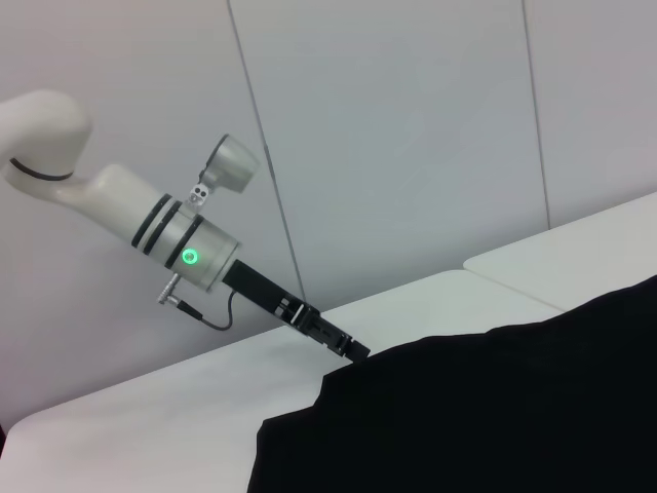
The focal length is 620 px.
Q: please estimate depth for the spot at (83, 59)
A: From the viewpoint of this photo, the spot at (83, 59) is 726 mm away.
Q: Based on this photo, what's the distance between the spot at (172, 389) and the spot at (192, 80)?
A: The actual distance between the spot at (172, 389) and the spot at (192, 80) is close to 369 mm.
Q: Is the spot at (318, 393) less than 500 mm out from the lens?
A: no
Q: what depth is the spot at (192, 80) at
A: From the lens, the spot at (192, 80) is about 764 mm away.
Q: How far does the spot at (98, 450) lie from the point of view of this shot?
A: From where the picture was taken, the spot at (98, 450) is about 613 mm away.
